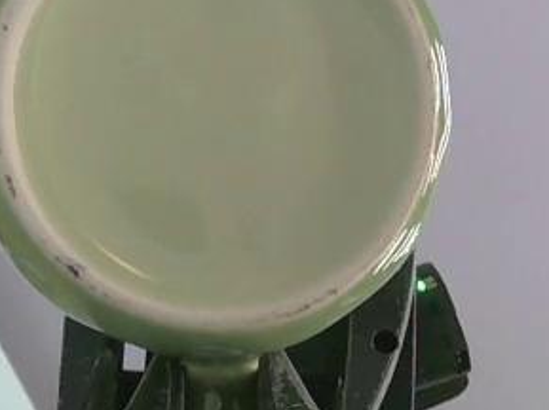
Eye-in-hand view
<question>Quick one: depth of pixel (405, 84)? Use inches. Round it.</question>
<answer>~5 in</answer>
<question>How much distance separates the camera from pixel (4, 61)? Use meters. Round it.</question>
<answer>~0.10 m</answer>
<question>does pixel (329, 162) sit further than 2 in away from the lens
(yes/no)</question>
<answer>yes</answer>
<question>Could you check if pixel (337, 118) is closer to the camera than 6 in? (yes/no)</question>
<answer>yes</answer>
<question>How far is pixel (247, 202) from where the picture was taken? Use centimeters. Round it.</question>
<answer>~11 cm</answer>
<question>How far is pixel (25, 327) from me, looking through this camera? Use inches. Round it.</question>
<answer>~33 in</answer>
